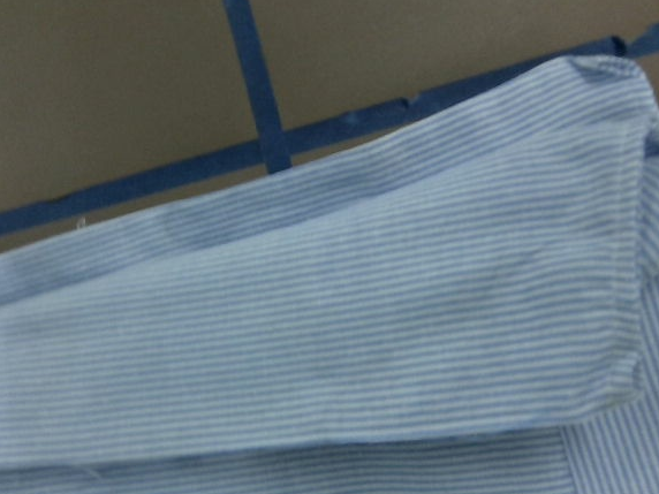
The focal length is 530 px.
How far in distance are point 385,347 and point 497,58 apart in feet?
0.360

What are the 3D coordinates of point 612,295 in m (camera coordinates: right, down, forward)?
(0.075, 0.013, 0.142)

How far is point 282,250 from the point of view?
16.9 centimetres

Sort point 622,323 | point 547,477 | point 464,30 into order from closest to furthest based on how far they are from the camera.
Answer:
point 622,323
point 547,477
point 464,30

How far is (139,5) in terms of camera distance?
0.210 m

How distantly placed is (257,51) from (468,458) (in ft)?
0.531

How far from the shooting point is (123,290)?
0.181 meters

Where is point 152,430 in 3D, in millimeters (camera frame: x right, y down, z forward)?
(-58, 60, 175)

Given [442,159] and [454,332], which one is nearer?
[454,332]

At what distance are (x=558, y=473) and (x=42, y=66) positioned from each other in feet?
0.797

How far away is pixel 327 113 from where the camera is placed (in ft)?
0.647

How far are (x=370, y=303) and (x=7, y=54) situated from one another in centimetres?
18.6

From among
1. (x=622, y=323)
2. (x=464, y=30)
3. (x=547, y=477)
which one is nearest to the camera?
(x=622, y=323)

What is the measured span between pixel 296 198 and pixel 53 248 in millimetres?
92

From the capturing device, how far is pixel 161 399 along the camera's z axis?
0.175 metres

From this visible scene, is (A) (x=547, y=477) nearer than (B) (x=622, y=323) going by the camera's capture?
No

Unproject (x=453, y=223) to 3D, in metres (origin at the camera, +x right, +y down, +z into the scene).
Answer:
(0.036, -0.007, 0.155)

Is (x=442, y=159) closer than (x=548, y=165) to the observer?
No

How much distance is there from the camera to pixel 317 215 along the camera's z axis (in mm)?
182

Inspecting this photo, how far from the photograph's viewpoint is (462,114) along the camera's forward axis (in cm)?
17.0

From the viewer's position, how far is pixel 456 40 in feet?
0.622

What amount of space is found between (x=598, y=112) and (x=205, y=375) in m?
0.147

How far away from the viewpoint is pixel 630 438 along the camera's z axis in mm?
160
